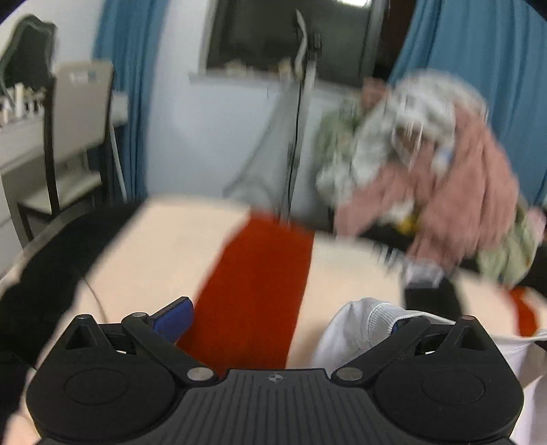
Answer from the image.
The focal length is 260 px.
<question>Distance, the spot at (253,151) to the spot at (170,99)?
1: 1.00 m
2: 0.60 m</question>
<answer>2</answer>
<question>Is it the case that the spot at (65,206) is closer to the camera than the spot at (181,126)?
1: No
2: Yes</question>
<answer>2</answer>
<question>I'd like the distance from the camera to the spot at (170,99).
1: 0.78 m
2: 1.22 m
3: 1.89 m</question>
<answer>2</answer>
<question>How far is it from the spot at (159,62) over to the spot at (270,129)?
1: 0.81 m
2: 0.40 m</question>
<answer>1</answer>
